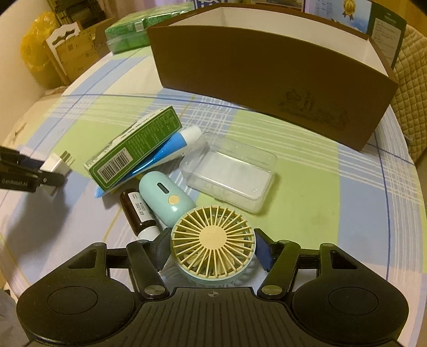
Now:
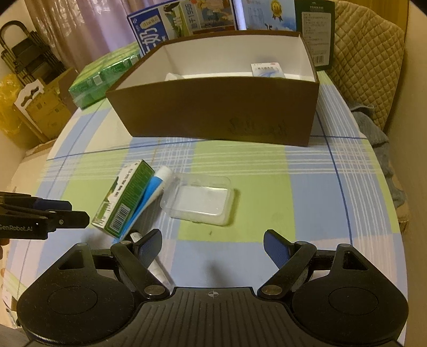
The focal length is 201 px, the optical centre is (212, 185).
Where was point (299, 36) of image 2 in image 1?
[368, 40]
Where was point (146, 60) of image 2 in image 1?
[199, 14]
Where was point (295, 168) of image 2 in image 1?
[346, 170]
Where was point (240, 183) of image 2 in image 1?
[282, 168]
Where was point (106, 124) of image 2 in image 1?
[135, 71]
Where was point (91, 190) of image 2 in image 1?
[98, 134]
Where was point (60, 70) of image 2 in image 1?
[101, 19]
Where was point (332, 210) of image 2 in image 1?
[376, 230]
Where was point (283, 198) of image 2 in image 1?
[330, 201]
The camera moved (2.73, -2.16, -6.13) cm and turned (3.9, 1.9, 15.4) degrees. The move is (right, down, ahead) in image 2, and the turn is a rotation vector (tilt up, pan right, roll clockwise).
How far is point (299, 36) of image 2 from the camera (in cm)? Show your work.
Match in image 1: (368, 40)
Lens distortion: too large to triangulate
Depth ≈ 31.3 cm
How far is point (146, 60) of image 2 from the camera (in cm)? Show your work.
Match in image 1: (199, 14)
Lens distortion: too large to triangulate
Depth ≈ 37.9 cm
